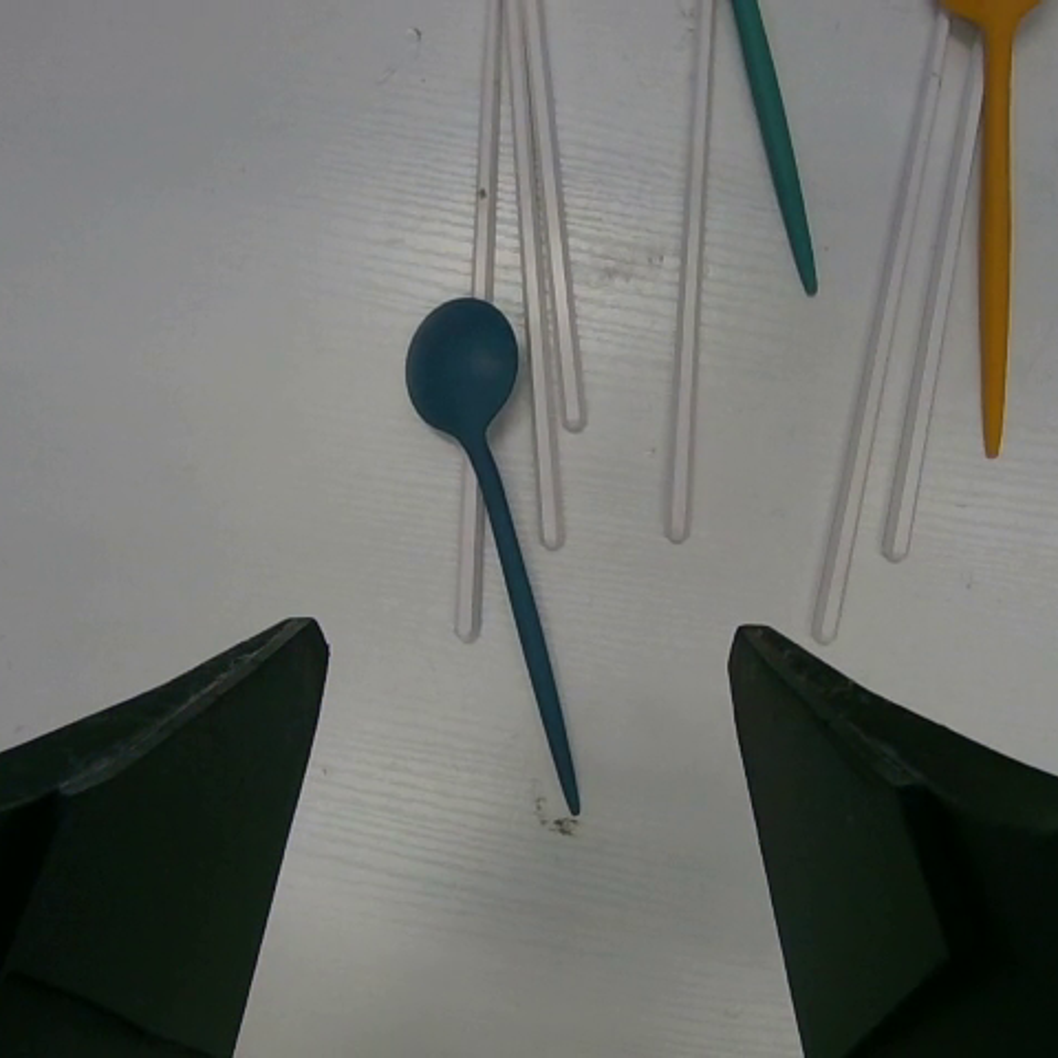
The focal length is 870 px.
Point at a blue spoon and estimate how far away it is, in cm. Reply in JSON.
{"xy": [461, 364], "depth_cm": 26.9}
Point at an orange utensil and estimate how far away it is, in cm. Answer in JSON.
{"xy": [995, 314], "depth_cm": 27.2}
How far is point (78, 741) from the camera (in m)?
0.091
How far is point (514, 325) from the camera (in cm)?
28.5
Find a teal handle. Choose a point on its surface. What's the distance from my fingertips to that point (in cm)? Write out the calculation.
Where the fingertips would meet: at (525, 641), depth ≈ 14.9 cm
Teal handle: at (490, 483), depth ≈ 28.1 cm
Forward = object depth − fingertip depth = 28.1 − 14.9 = 13.2 cm
Right of the fingertips ≈ -1.6 cm
Down from the fingertips ≈ -3.6 cm
Distance = √(forward² + right² + down²) = √(13.2² + (-1.6)² + (-3.6)²) = 13.8 cm
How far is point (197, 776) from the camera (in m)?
0.100
